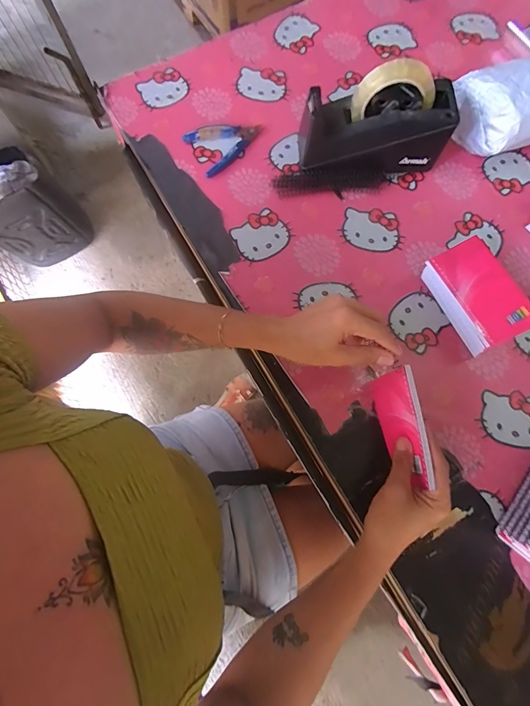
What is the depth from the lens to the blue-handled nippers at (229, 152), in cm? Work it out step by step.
Edges: (182, 139), (261, 127)
Real size across the view ≈ 12.2 cm
Apparent size = √((261 − 182)² + (139 − 127)²) = 80 px
Focal length ≈ 350 px
Depth = focal length × real size ÷ apparent size = 350 × 12.2 ÷ 80 = 53.4 cm
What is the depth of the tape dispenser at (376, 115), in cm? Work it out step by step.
Edges: (301, 119), (459, 119)
Real size across the view ≈ 21.7 cm
Apparent size = 459 − 301 = 158 px
Depth = focal length × real size ÷ apparent size = 350 × 21.7 ÷ 158 = 48.1 cm
